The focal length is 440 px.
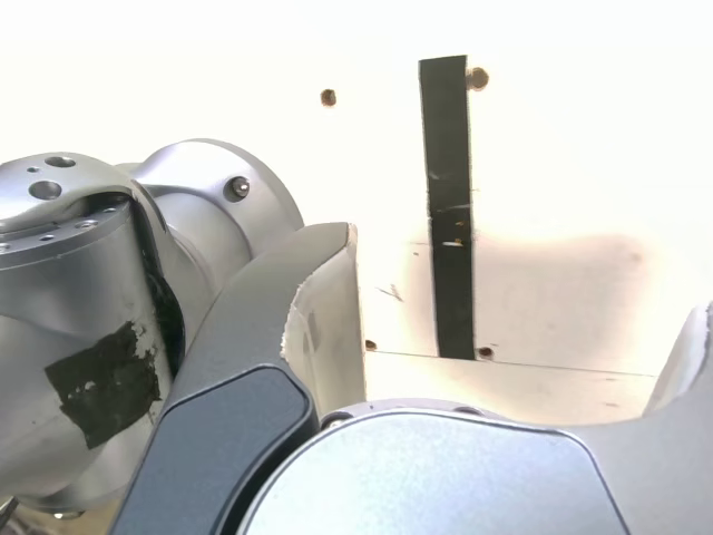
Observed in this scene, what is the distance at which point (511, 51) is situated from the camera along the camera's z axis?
0.541ft

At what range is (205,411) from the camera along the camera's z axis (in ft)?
0.222

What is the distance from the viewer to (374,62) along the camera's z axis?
181 millimetres

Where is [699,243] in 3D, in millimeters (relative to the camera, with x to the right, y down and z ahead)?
(141, -10, 176)

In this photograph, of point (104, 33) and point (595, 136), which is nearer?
point (595, 136)

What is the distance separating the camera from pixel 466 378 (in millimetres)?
242

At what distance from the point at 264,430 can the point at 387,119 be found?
0.515 ft

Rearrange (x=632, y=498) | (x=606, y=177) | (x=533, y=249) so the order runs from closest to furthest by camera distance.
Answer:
(x=632, y=498), (x=606, y=177), (x=533, y=249)

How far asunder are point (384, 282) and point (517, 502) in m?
0.180

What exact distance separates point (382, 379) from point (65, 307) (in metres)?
0.176

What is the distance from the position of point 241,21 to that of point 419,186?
10.7 centimetres

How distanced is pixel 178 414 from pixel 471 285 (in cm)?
17.1

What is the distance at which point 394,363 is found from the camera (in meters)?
0.251

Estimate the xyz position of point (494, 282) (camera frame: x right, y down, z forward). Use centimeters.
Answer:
(6.8, 0.7, 21.1)

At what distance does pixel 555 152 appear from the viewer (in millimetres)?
176

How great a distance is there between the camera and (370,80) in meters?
0.185

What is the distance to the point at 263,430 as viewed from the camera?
0.064 meters

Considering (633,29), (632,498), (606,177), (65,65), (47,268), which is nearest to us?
(632,498)

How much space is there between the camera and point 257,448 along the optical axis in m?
0.062

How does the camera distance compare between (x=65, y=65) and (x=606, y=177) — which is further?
(x=65, y=65)

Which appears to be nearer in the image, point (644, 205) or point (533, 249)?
point (644, 205)

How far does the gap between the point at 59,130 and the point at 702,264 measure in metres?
0.328

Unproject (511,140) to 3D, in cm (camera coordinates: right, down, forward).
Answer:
(6.6, -5.3, 17.9)
